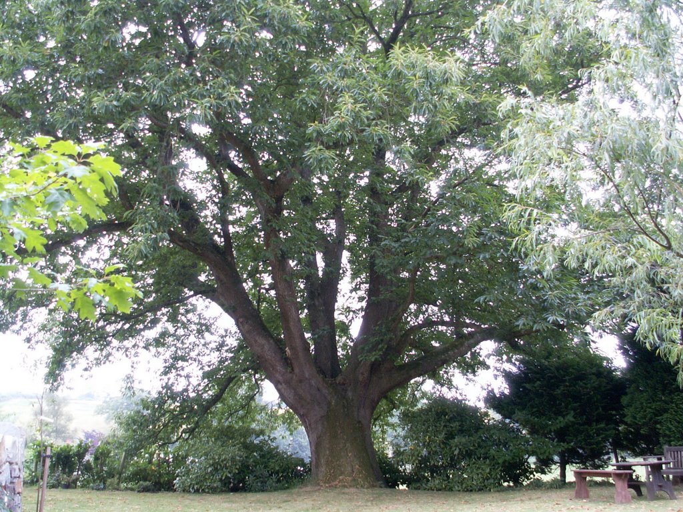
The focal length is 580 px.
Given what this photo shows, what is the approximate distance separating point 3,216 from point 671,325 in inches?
272

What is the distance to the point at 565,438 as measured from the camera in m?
11.0

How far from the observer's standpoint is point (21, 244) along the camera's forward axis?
7.94 m

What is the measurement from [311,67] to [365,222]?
3.37 meters

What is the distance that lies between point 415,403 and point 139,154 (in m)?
8.10

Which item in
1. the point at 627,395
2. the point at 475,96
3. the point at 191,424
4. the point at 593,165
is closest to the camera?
the point at 593,165

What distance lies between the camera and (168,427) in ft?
42.9

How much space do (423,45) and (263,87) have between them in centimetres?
233

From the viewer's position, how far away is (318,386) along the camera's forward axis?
1088cm

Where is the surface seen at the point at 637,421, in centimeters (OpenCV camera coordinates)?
(518, 289, 1020)

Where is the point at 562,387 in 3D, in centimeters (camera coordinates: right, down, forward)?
(426, 252, 1124)

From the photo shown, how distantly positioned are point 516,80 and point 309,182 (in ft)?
12.3

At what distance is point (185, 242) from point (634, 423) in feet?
28.1

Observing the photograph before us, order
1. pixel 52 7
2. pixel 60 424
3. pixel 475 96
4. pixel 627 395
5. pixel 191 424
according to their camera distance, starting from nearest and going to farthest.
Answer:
1. pixel 52 7
2. pixel 475 96
3. pixel 627 395
4. pixel 191 424
5. pixel 60 424

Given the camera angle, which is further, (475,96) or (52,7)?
(475,96)

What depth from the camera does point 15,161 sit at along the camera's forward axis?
3857 millimetres

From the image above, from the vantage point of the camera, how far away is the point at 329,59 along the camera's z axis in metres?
8.48

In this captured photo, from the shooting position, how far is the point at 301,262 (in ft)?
34.2

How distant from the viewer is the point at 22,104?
26.0 feet

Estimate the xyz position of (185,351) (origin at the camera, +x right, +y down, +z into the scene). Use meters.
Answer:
(-3.54, 2.16, 13.28)

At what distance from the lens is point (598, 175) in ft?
17.1

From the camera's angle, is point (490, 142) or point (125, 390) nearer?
point (490, 142)
